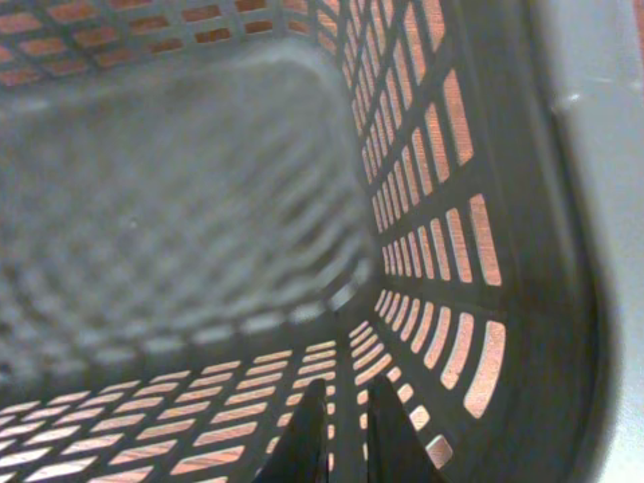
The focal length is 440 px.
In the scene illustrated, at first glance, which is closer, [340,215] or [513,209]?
[513,209]

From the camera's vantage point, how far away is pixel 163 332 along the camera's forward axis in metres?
0.33

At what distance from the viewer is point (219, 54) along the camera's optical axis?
333 mm

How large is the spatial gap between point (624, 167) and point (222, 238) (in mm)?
292

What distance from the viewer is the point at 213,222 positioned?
1.101 feet

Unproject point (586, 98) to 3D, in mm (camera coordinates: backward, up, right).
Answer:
(-72, 25, 46)

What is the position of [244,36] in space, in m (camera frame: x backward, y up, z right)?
(-0.318, 0.148, -0.055)

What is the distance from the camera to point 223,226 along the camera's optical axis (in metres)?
0.34

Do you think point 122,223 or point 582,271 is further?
point 122,223

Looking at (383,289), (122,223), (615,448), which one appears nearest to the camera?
(615,448)

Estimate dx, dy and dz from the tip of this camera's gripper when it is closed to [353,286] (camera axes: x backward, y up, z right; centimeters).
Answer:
(-22.8, 0.1, 1.7)

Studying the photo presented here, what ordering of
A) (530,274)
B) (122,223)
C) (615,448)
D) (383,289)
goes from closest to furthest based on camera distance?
(615,448)
(530,274)
(383,289)
(122,223)

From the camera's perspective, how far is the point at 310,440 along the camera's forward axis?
0.223 ft

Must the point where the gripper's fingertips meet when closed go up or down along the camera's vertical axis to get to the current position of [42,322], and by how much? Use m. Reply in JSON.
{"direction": "down", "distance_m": 0.027}

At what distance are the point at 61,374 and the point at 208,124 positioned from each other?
21.8cm

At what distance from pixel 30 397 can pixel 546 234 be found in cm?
38.4

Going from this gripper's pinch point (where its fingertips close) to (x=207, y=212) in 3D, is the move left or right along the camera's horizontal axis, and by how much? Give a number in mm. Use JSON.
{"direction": "left", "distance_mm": 93}

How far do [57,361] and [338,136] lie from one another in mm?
271

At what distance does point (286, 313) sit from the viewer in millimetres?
326

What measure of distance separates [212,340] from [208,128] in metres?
0.16

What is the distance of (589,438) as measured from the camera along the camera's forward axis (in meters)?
0.07

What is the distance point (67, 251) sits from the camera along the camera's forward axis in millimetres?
344

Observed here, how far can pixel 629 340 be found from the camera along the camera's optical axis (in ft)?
0.23

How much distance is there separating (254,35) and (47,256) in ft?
0.75

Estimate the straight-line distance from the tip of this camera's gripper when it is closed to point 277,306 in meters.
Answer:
0.24

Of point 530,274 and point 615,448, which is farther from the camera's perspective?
point 530,274

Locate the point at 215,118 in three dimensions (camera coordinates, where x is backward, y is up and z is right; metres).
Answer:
(-0.340, 0.094, -0.081)
